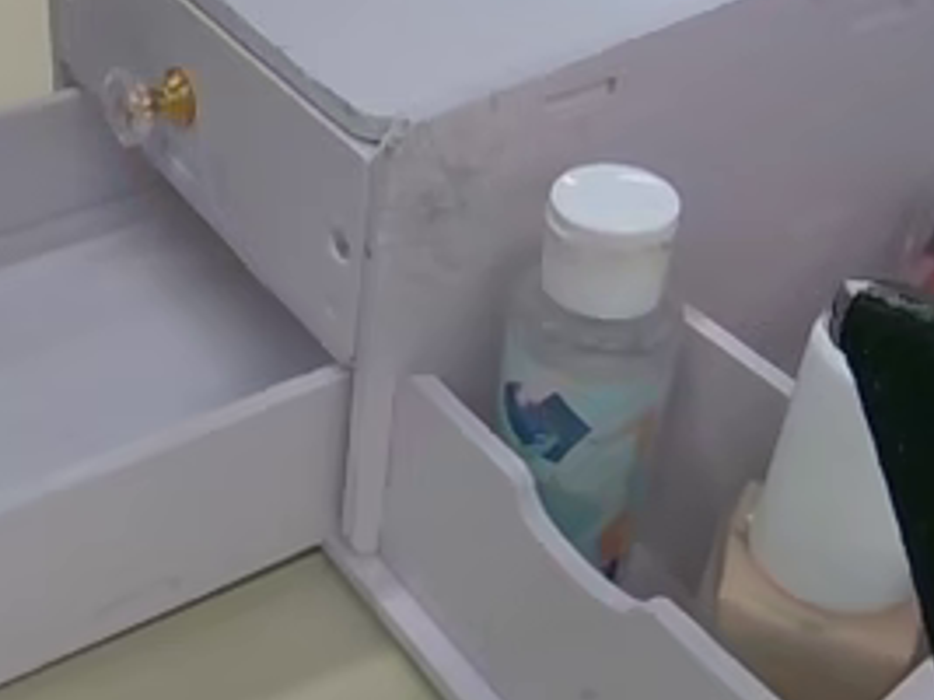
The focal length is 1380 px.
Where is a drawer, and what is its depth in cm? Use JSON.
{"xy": [29, 551], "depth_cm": 26.4}
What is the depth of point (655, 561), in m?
0.28
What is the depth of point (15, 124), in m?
0.37
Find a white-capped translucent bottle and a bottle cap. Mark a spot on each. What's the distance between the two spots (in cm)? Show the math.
White-capped translucent bottle: at (589, 358), depth ≈ 24.9 cm
Bottle cap: at (610, 211), depth ≈ 24.2 cm
Gap across the image ≈ 2.7 cm
Depth gap = 24.9 - 24.2 = 0.7 cm
Straight-line distance = sqrt(gap across the image^2 + depth gap^2) = sqrt(2.7^2 + 0.7^2) = 2.8 cm
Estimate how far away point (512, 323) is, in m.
0.26
